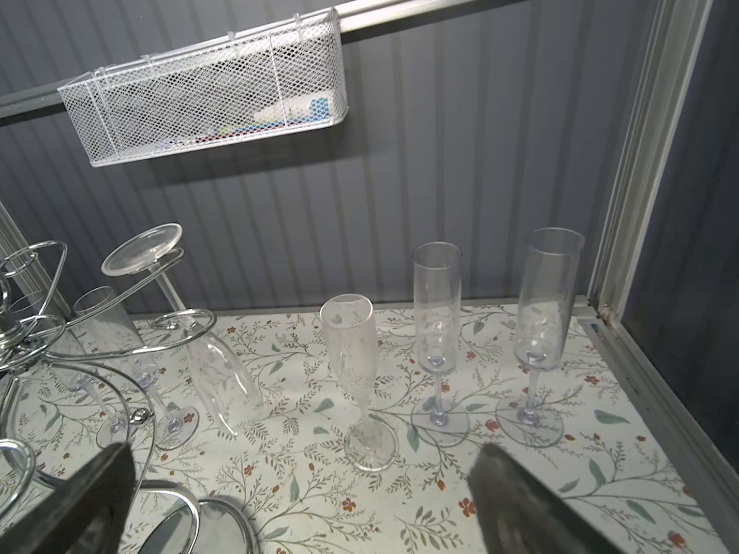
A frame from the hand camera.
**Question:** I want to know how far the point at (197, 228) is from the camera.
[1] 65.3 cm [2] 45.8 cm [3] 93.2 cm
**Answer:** 1

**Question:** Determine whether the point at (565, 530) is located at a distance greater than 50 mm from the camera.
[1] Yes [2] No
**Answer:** 1

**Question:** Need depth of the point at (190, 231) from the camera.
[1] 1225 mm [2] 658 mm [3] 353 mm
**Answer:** 2

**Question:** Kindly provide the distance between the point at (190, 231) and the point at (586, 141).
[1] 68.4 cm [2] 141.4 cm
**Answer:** 1

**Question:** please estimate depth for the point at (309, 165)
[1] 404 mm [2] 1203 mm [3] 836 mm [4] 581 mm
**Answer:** 4

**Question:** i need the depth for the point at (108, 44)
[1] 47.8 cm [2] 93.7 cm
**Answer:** 1

